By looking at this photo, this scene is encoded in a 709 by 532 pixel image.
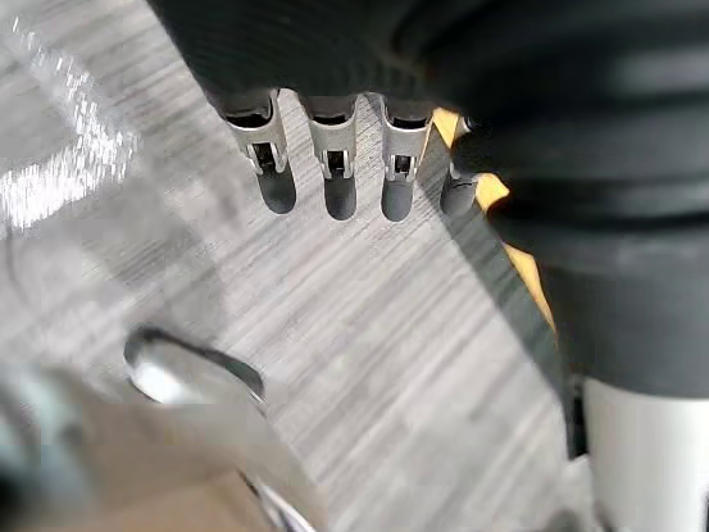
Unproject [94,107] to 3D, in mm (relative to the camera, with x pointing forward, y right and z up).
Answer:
(511, -320, 196)

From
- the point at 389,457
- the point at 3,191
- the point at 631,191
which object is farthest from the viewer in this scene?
the point at 389,457

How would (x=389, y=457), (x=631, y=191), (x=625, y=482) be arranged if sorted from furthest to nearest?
1. (x=389, y=457)
2. (x=625, y=482)
3. (x=631, y=191)

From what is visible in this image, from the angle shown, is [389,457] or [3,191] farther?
[389,457]

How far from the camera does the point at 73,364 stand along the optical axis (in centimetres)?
50.2

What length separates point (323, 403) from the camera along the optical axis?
2.029 ft

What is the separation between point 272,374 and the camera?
0.59m

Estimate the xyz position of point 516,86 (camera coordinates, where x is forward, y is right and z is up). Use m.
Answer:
(0.053, 0.023, 0.025)

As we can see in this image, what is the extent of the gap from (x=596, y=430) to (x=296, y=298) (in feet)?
1.78

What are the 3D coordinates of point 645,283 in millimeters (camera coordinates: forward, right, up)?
(53, 41, -3)

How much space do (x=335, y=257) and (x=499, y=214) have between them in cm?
55.4

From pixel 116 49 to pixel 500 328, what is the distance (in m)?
0.76

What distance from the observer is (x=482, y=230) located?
736 millimetres

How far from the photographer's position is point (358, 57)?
77 mm

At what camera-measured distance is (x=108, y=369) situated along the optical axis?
1.687 feet

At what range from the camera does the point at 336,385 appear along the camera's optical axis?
62.6 cm

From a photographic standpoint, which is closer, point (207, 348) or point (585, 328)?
point (585, 328)

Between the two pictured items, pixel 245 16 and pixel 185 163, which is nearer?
pixel 245 16

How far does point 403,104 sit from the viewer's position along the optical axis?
131 mm

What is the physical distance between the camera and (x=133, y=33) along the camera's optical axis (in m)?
0.53

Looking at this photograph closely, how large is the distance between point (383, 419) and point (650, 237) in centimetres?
66.7

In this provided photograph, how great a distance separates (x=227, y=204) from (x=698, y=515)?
0.57 m

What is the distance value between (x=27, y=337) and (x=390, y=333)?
482mm
